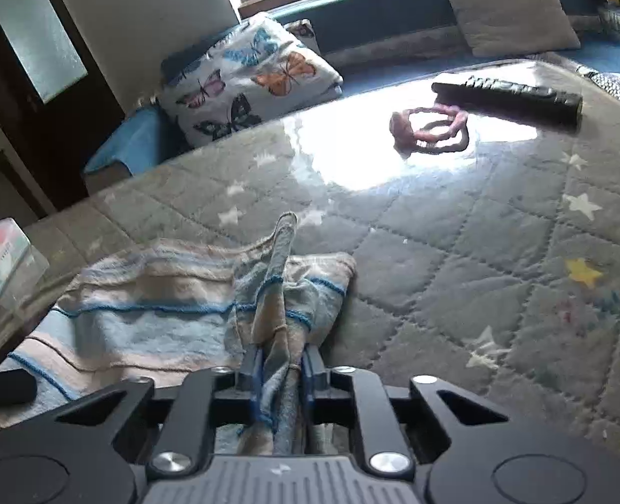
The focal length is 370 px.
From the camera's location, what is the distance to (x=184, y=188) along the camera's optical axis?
1.245 ft

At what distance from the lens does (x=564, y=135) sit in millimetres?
252

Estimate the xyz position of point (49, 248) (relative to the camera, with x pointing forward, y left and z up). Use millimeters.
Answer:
(409, 345, 7)

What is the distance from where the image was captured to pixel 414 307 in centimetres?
18.7

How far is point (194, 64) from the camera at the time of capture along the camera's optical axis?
4.486 feet

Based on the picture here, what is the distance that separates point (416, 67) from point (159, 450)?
163.7cm

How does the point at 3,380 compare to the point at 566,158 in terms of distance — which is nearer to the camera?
the point at 3,380

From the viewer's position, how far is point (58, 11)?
1314 millimetres

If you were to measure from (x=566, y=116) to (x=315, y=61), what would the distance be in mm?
1209

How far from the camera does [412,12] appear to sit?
1379mm

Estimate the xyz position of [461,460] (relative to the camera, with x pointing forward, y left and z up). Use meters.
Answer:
(0.055, -0.028, -0.036)

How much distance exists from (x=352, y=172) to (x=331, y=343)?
159mm

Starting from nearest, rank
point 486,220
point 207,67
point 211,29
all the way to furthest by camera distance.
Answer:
1. point 486,220
2. point 207,67
3. point 211,29

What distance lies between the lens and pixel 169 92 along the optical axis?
1.372 m

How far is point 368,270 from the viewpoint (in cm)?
21.6

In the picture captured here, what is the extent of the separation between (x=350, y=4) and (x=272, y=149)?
4.653 ft

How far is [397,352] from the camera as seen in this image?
0.171 m

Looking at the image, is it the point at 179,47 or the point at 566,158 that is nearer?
the point at 566,158

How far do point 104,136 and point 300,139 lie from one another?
2064 millimetres

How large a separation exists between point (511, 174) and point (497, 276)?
0.325ft

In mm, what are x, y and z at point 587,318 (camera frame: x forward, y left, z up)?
(145, -139, -31)

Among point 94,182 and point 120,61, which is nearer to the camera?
point 94,182

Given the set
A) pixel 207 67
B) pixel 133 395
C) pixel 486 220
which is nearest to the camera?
pixel 133 395
